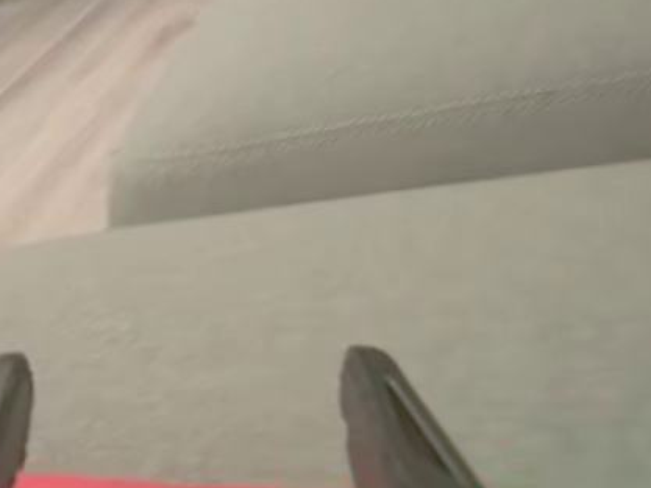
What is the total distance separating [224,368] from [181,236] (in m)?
0.113

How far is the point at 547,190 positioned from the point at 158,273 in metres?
0.148

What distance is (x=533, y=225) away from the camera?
0.276m

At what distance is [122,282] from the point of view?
30.9 cm

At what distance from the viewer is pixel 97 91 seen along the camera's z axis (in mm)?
1778

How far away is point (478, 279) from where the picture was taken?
25.3 cm

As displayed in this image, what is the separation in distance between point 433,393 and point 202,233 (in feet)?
0.508

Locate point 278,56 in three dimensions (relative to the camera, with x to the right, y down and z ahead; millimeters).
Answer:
(-33, -127, 539)

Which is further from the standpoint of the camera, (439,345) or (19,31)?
(19,31)

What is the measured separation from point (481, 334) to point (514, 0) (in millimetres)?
331

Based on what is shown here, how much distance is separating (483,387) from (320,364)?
0.047m

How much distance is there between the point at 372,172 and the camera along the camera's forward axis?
0.482 m

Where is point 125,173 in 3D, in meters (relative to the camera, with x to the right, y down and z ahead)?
(-0.141, -0.051, 0.538)

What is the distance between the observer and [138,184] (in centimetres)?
53.0

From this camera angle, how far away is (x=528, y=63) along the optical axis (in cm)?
46.4

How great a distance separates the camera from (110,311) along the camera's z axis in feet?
0.956

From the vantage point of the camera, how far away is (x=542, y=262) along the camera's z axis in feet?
0.831

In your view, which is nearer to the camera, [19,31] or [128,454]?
[128,454]

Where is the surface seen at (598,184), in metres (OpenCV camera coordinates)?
(0.092, -0.019, 0.290)

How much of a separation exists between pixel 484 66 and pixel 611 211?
22.0 centimetres
